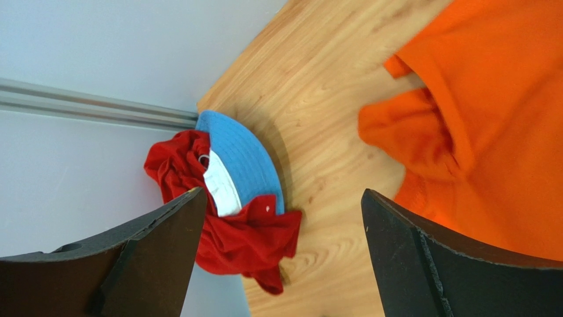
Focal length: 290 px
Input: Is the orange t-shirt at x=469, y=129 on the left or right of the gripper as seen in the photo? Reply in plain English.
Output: Measured against the claw, the orange t-shirt at x=469, y=129 lies right.
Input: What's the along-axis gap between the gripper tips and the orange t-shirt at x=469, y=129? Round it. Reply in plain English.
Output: The remaining forward travel before the fingers are even with the orange t-shirt at x=469, y=129 is 0.10 m.
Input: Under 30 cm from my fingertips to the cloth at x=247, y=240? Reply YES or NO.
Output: YES.
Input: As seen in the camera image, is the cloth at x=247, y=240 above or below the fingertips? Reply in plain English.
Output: In the camera image, the cloth at x=247, y=240 is below the fingertips.
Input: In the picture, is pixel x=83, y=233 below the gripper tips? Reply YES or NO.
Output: YES.
